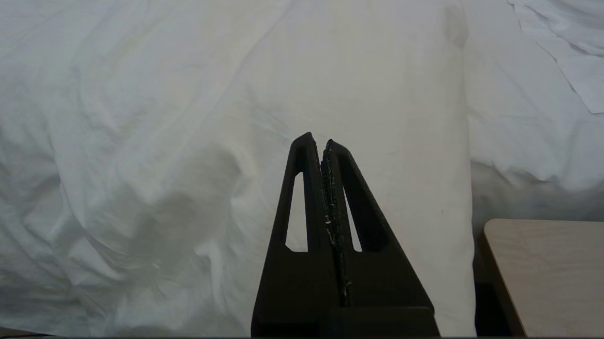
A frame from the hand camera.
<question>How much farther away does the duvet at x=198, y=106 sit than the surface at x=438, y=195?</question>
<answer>Approx. 1.6 in</answer>
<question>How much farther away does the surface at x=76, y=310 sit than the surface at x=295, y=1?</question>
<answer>Approx. 3.0 in</answer>
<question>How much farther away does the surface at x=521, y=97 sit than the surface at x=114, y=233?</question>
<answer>Approx. 1.9 in</answer>
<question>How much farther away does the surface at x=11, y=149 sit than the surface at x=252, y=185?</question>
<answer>Approx. 3.2 in</answer>
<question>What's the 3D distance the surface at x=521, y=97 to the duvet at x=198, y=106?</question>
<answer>Approx. 13.3 in</answer>
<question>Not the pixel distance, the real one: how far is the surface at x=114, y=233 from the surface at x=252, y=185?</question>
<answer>Approx. 5.9 in</answer>
